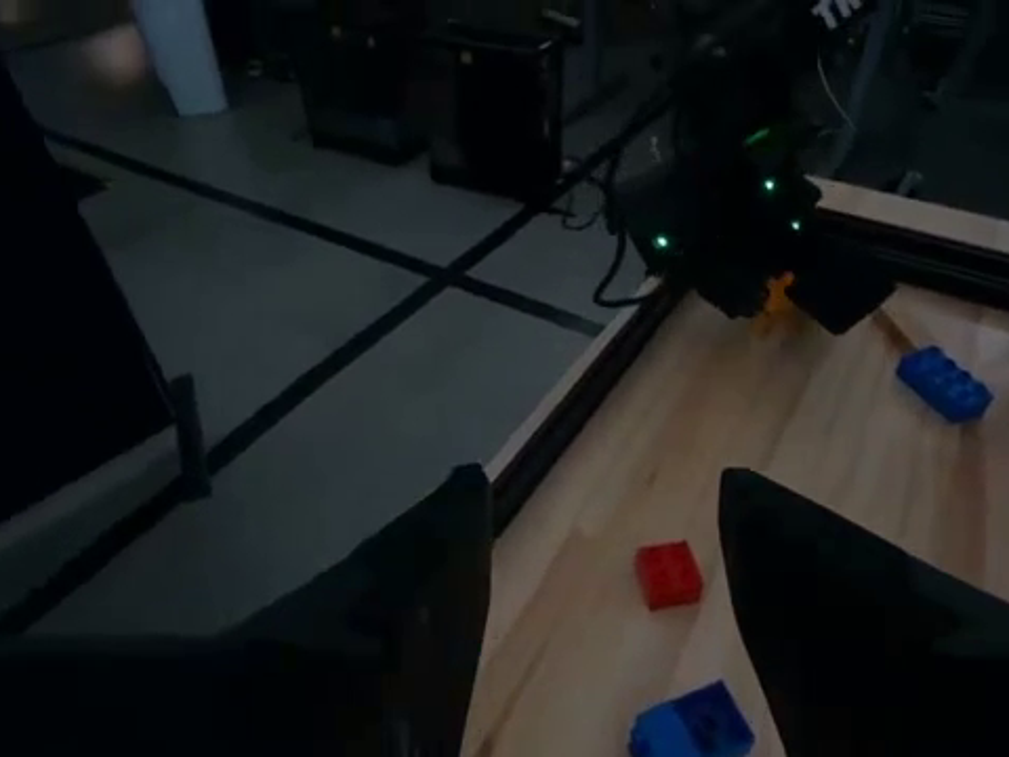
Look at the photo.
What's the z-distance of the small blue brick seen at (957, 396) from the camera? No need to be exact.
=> ~20 in
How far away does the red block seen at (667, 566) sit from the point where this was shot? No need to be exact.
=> ~16 in
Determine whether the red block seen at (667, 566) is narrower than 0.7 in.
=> No
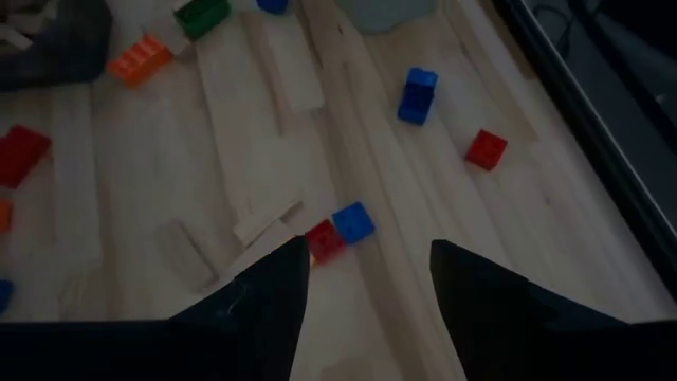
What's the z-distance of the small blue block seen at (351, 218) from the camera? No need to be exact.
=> ~13 in
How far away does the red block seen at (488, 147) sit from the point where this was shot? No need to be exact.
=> ~14 in
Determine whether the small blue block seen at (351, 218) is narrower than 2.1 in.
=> Yes
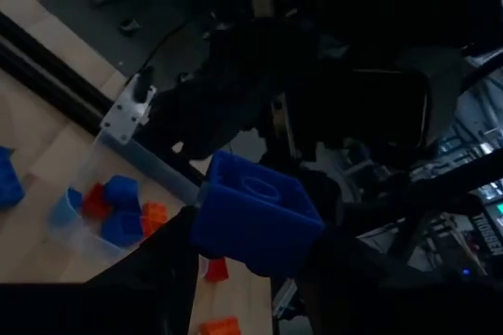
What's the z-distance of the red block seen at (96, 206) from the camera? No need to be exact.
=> ~15 in
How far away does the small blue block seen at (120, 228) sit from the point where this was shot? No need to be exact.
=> ~14 in
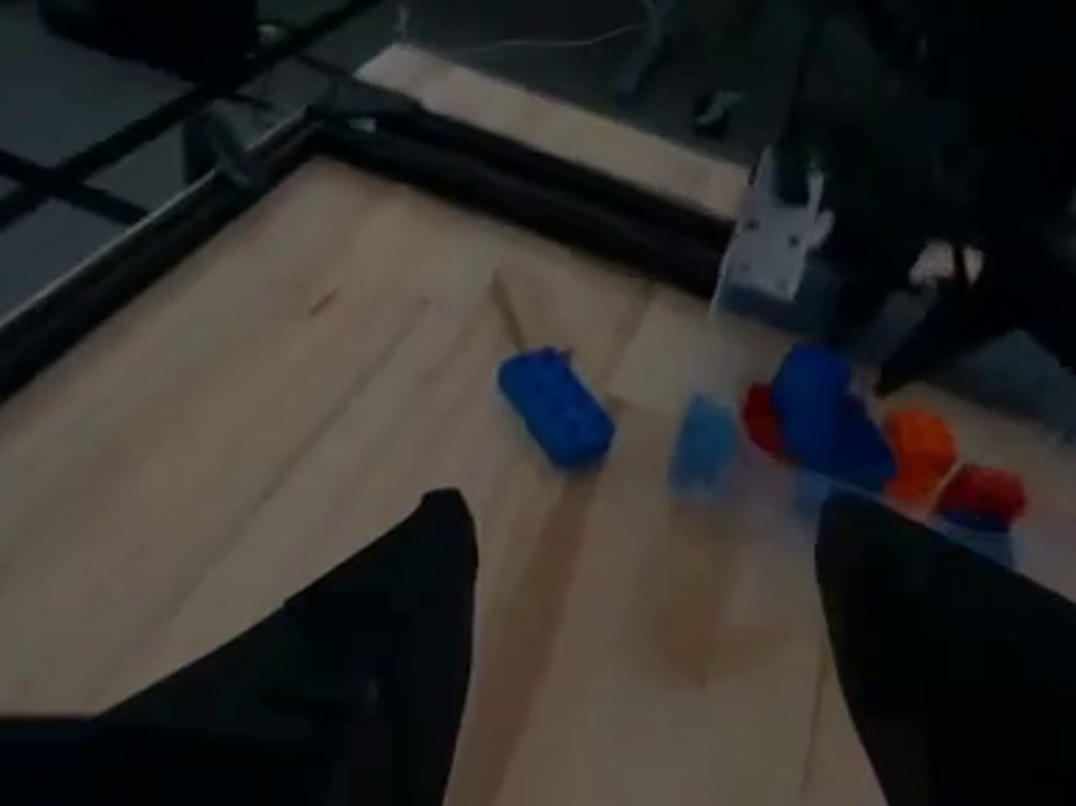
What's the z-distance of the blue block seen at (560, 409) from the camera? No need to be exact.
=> ~18 in
